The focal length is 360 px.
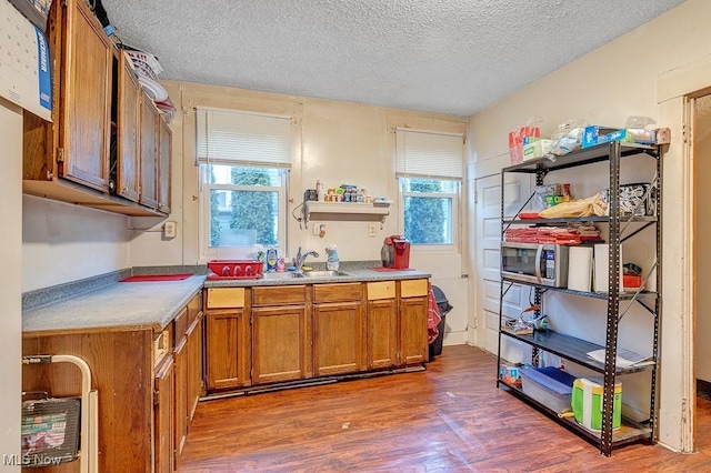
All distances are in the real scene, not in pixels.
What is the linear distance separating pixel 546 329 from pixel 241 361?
2.31m

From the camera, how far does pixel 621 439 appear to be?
200 centimetres

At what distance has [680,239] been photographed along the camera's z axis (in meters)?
1.98

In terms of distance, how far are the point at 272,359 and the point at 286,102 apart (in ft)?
7.37

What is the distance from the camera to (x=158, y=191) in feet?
8.48

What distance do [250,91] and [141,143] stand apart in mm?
1351

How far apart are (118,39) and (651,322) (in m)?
3.70

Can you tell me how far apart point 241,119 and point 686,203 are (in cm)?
318

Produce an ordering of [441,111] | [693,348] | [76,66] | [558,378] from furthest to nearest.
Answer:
[441,111], [558,378], [693,348], [76,66]

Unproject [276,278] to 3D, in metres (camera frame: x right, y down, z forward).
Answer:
(-0.64, 0.34, 2.94)

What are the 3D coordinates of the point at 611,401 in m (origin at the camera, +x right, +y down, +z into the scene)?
(1.39, 0.90, 1.98)

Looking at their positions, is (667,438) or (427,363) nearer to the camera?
(667,438)

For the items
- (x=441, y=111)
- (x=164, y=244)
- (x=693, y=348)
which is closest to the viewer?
(x=693, y=348)

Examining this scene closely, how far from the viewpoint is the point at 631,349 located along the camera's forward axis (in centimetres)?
226

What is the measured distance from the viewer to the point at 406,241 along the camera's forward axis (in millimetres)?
3467

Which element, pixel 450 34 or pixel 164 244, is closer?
pixel 450 34

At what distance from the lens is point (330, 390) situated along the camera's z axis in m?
2.80

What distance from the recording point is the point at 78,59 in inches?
55.0

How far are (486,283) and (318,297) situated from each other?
5.91 ft

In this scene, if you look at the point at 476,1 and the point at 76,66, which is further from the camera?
the point at 476,1

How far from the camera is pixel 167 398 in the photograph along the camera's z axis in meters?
1.57

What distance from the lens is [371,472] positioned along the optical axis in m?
1.82

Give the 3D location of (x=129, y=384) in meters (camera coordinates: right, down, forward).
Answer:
(-0.84, 0.55, 1.36)
